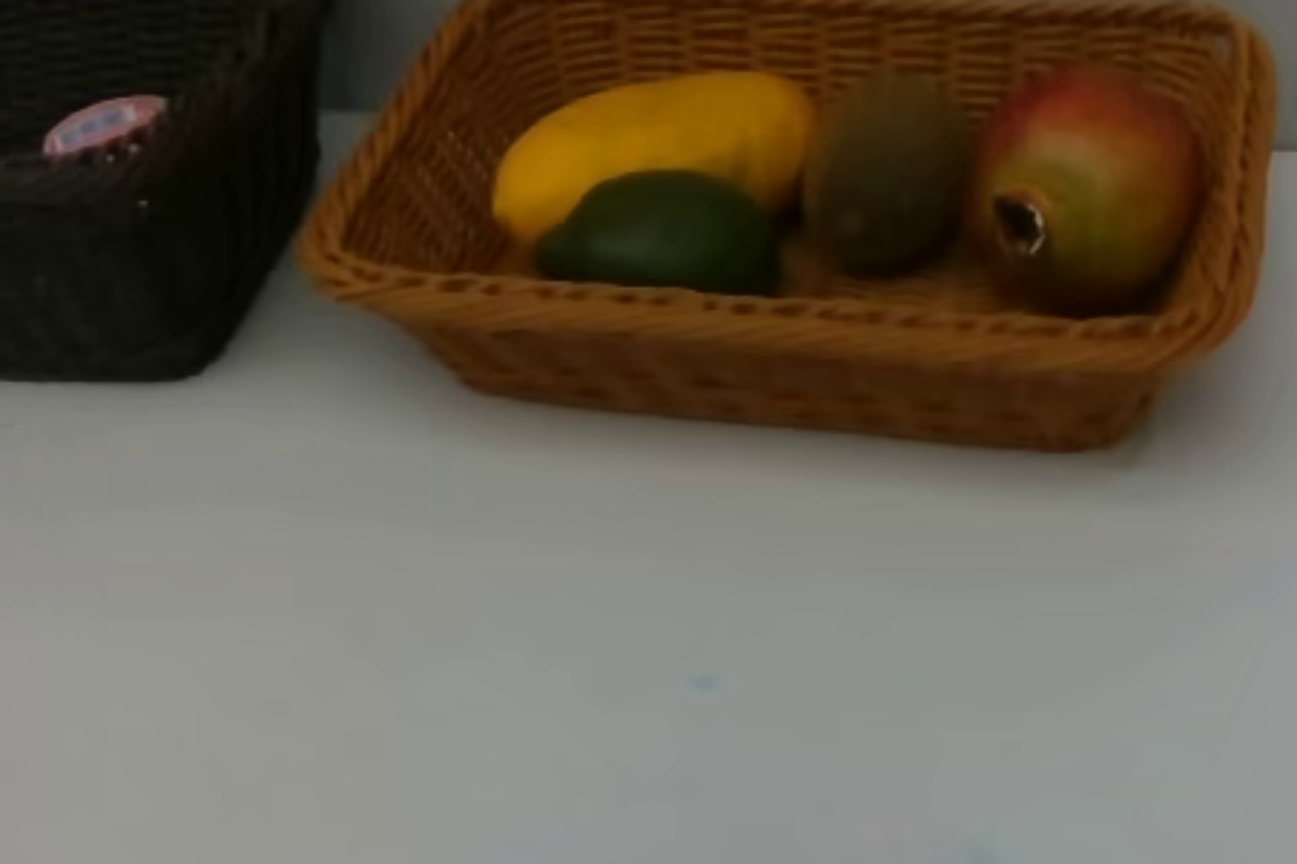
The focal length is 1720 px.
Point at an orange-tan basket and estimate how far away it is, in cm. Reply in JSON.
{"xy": [787, 365], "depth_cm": 53.9}
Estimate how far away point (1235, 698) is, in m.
0.482
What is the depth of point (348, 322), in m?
0.638
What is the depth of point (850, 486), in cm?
55.4
